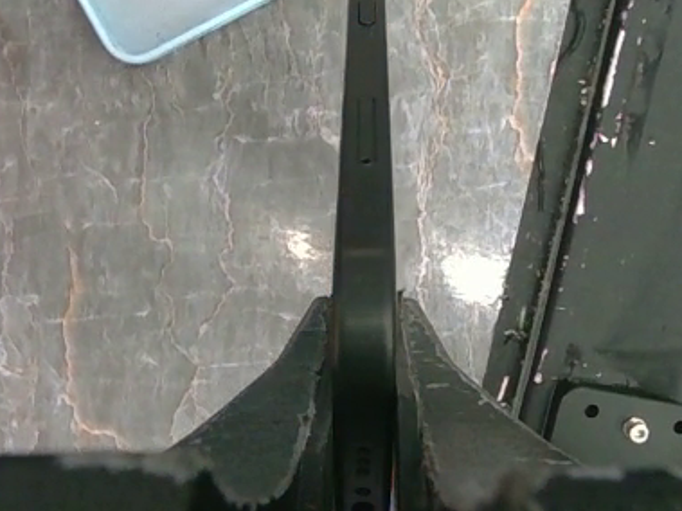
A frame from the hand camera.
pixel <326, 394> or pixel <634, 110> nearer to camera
pixel <326, 394>
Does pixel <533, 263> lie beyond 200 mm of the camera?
Yes.
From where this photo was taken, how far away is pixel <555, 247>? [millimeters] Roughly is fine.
329
